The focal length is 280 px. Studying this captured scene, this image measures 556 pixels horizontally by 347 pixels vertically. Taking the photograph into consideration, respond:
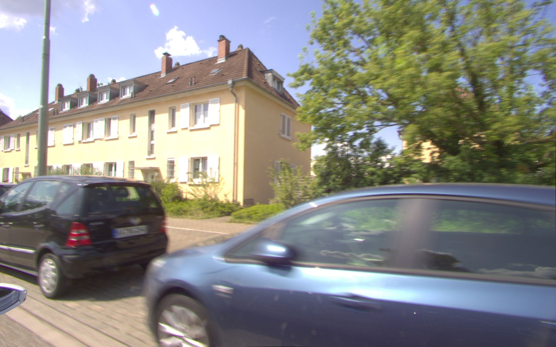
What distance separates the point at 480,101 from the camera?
9.31 metres

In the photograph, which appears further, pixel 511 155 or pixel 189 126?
pixel 189 126

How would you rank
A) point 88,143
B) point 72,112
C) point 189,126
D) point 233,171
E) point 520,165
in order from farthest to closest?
1. point 72,112
2. point 88,143
3. point 189,126
4. point 233,171
5. point 520,165

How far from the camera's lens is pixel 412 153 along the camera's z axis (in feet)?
33.0

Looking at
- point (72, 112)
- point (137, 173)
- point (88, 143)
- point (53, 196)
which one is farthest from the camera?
point (72, 112)

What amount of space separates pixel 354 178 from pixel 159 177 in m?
11.5

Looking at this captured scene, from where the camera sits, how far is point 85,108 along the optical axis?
2155 centimetres

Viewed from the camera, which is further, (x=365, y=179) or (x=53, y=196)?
(x=365, y=179)

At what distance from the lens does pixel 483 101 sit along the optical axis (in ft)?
30.5

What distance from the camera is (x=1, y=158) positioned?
1079 inches

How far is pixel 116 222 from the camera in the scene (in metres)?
3.99

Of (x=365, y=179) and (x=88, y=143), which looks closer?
(x=365, y=179)

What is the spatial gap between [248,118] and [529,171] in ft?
36.0

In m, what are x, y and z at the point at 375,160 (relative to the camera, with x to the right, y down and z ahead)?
(3.54, -0.66, 10.38)

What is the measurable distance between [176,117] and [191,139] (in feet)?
5.86

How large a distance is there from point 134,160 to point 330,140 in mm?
12642

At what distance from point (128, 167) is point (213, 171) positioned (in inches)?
280

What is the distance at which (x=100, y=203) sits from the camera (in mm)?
4310

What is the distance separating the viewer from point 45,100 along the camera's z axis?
12.6 m

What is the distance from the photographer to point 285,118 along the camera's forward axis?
17669mm

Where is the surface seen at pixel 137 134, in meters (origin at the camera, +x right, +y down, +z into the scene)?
(-8.82, -2.69, 17.74)

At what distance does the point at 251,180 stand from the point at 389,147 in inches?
266

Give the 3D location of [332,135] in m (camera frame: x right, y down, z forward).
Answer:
(2.37, -1.81, 12.42)
